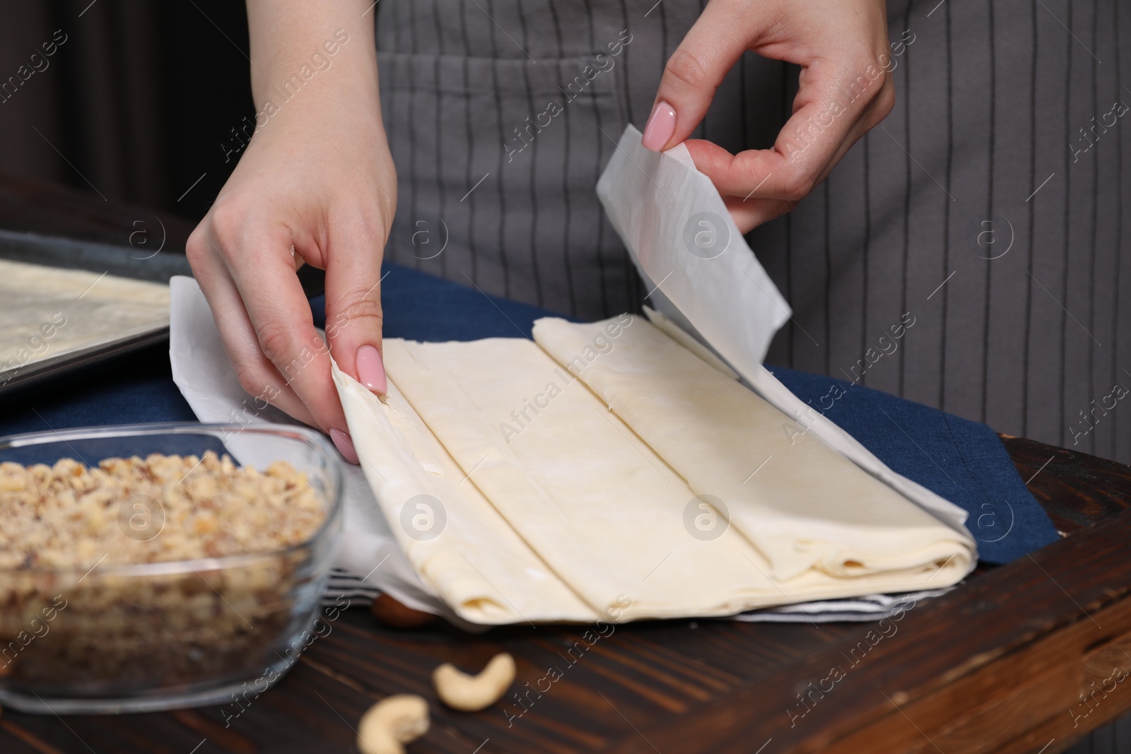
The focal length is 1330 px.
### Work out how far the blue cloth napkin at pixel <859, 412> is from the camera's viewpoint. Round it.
68 centimeters or so.

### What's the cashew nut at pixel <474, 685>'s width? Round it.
That'd be about 2 centimeters.

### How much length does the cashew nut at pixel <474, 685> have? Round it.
It's about 3 centimeters long.

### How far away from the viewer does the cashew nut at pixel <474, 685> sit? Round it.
Its depth is about 46 centimeters.

